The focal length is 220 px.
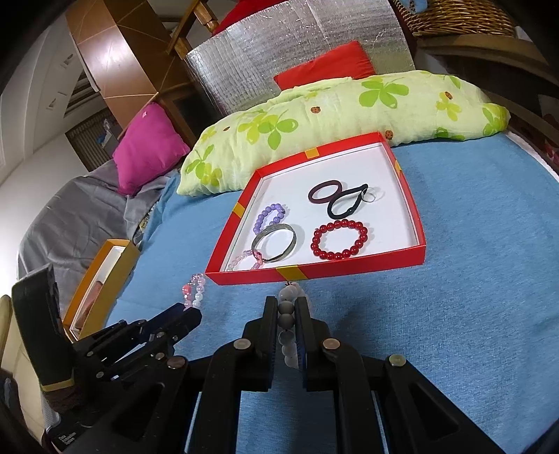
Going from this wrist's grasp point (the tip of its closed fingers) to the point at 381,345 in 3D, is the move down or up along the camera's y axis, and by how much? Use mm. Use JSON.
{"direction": "down", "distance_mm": 45}

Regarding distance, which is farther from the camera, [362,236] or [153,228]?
[153,228]

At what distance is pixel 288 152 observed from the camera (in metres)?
0.401

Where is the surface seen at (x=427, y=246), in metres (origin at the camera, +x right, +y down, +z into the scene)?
(0.151, 0.000, 0.189)

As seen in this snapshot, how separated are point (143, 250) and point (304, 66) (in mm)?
922

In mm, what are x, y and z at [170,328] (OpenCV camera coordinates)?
(-92, 67, 149)

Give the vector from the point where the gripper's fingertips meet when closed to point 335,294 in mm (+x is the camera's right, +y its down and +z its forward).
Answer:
(50, 11, 75)

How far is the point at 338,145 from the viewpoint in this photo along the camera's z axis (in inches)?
14.13

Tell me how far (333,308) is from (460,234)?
164 millimetres

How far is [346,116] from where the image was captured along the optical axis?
0.323 metres

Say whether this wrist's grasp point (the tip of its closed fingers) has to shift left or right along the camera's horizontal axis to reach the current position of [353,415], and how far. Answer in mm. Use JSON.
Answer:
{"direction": "right", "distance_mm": 18}

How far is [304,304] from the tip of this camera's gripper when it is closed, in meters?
0.021

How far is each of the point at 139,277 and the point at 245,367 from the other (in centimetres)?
50.3

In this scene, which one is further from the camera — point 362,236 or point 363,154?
point 363,154

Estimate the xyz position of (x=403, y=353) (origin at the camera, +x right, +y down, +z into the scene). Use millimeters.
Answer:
(96, 86, 137)

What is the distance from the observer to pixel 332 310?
194 millimetres

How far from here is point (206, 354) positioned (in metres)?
0.220

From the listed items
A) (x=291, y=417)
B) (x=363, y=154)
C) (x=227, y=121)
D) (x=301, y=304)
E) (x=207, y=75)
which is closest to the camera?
(x=301, y=304)

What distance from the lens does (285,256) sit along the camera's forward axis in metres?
0.266

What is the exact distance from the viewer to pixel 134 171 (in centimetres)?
70.3

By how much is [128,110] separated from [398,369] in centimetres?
133.5

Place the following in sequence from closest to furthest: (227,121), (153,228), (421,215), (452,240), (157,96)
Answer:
(452,240) < (421,215) < (227,121) < (153,228) < (157,96)

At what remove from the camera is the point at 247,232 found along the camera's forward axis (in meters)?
0.344

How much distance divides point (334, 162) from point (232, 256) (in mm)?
240

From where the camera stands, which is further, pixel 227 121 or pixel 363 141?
pixel 227 121

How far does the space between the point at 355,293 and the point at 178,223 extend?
0.513m

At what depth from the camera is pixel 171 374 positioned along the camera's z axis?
59 millimetres
